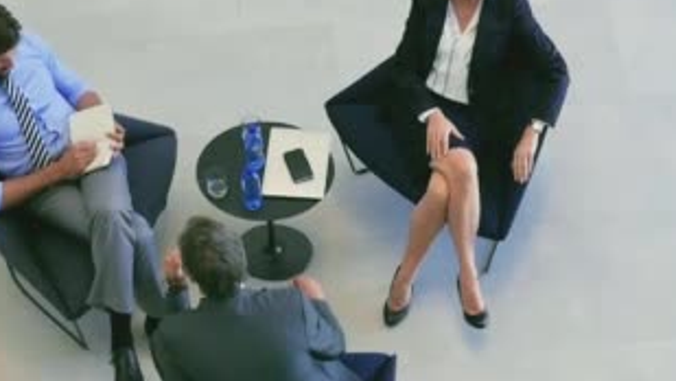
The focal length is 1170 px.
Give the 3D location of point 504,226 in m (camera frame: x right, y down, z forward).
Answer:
(0.54, 0.12, 3.80)

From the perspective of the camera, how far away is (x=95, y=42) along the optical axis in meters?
4.83

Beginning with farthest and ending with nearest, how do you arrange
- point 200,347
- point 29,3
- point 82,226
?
1. point 29,3
2. point 82,226
3. point 200,347

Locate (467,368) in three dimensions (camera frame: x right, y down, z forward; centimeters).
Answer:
(43, 59, 387)

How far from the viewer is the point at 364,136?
4.02 metres

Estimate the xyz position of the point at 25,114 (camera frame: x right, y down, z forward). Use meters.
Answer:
(-0.99, -0.24, 3.70)

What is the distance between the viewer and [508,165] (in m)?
3.93

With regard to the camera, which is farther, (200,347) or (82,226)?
(82,226)

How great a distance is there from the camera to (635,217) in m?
4.23

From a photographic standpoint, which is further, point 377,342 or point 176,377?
point 377,342

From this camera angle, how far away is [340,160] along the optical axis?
14.7 feet

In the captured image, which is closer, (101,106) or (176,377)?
(176,377)

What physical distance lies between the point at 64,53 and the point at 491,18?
6.19 feet

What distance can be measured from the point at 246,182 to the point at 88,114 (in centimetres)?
59

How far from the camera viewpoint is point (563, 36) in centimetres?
478

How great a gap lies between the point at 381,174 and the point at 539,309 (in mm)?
716

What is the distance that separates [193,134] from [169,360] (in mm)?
1734

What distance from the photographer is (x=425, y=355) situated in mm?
3912

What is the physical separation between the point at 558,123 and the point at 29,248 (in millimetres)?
2041

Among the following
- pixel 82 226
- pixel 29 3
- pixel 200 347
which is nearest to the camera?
pixel 200 347

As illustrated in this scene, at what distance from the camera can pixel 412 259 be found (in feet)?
12.8

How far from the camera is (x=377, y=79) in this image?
13.4 ft

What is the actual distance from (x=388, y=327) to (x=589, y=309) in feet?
2.27
